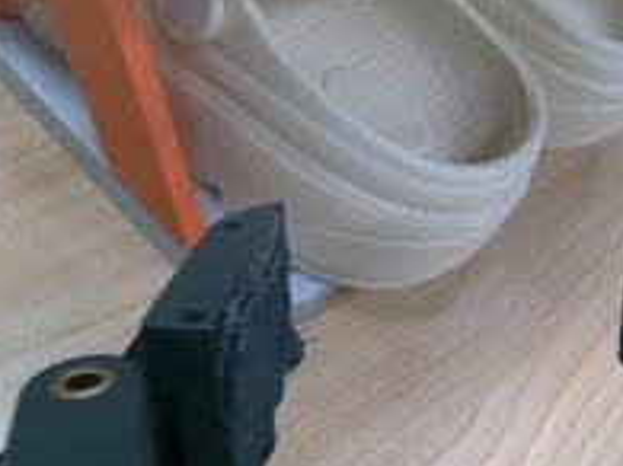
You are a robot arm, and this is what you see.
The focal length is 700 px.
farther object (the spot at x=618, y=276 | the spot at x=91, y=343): The spot at x=618, y=276.
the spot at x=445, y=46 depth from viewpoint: 22 cm.
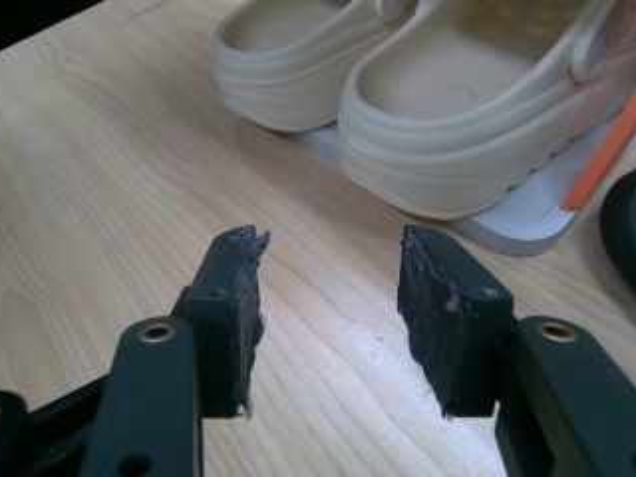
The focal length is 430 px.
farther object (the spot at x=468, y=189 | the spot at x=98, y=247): The spot at x=98, y=247.
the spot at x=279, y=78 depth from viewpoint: 23 cm.
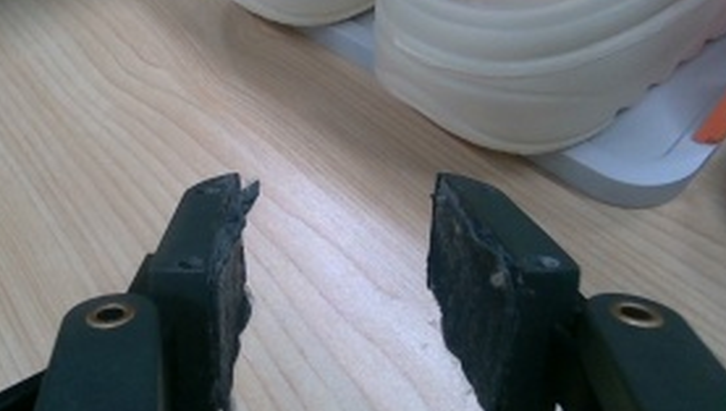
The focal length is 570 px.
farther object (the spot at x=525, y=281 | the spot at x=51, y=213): The spot at x=51, y=213.
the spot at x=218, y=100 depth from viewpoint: 24 cm.
